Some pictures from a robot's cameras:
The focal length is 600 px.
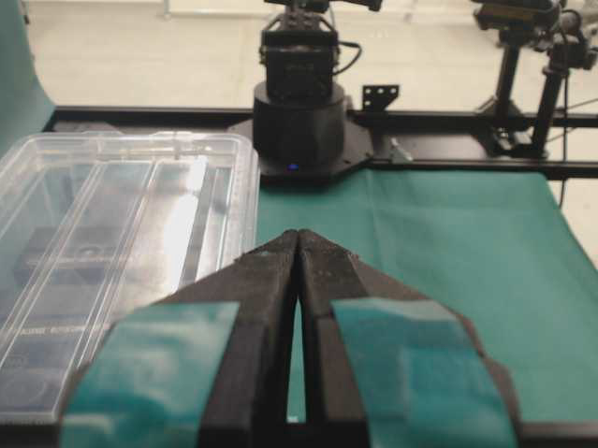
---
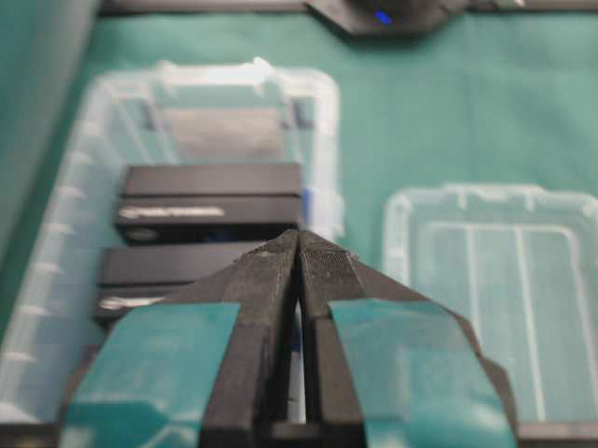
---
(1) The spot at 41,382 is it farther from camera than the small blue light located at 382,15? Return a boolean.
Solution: False
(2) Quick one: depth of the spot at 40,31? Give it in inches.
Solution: 24.5
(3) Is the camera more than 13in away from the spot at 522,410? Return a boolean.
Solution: True
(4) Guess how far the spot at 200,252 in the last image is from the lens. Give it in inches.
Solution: 16.5
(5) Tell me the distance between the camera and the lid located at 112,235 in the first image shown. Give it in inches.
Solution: 18.2
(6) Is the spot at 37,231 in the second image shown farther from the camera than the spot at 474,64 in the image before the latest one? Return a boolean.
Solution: False
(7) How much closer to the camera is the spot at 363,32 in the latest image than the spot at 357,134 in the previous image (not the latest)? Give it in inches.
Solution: 6.9
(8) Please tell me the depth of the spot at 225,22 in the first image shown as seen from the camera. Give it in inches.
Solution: 146.4
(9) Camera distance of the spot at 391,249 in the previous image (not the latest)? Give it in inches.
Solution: 25.7
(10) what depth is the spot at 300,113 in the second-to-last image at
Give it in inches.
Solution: 29.2
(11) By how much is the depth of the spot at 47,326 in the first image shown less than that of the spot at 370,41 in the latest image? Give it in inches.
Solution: 12.6
